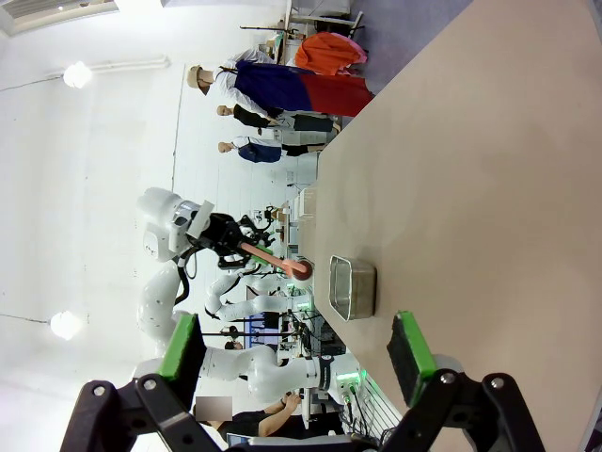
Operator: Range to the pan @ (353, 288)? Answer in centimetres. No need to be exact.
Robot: 64 cm
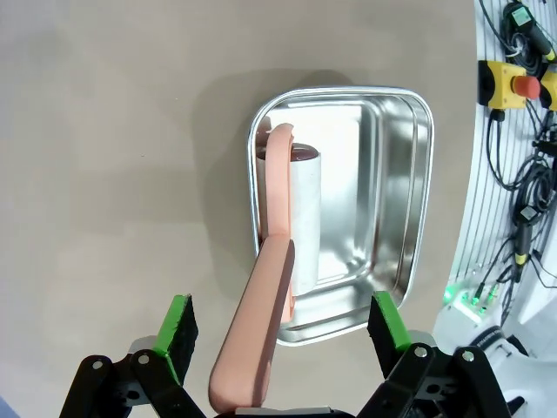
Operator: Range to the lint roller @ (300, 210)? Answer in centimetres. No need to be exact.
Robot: 19 cm
